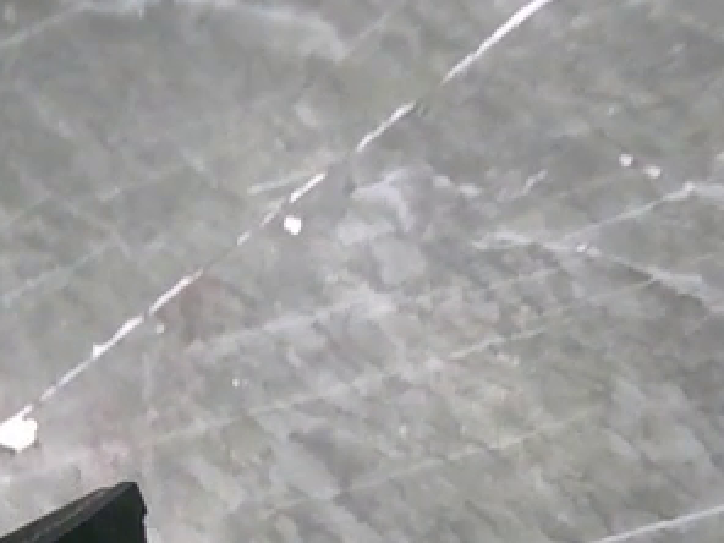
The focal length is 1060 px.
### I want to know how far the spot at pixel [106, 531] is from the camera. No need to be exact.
5 inches, roughly.

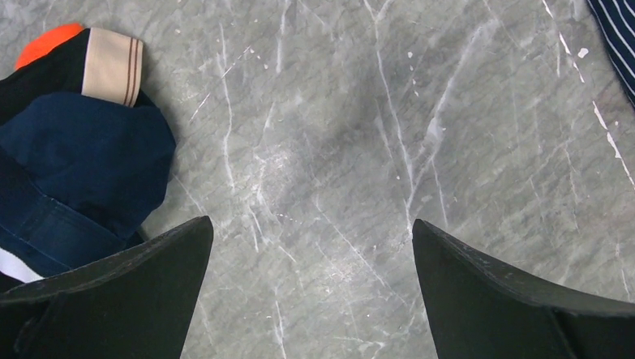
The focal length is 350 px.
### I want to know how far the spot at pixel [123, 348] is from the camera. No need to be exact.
3 inches, roughly.

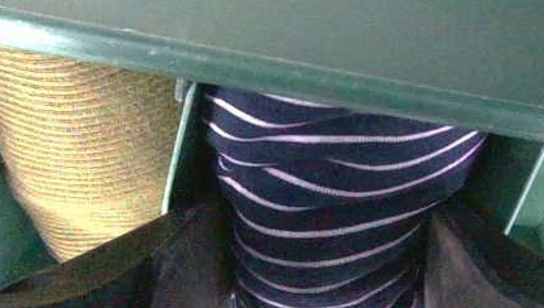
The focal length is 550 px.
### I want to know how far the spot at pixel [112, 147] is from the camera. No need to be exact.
5 inches, roughly.

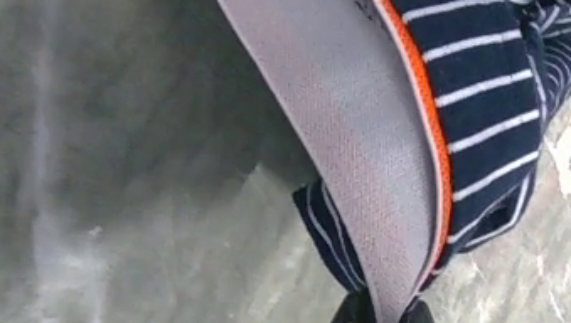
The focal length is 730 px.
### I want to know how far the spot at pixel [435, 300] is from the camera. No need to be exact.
9 inches, roughly.

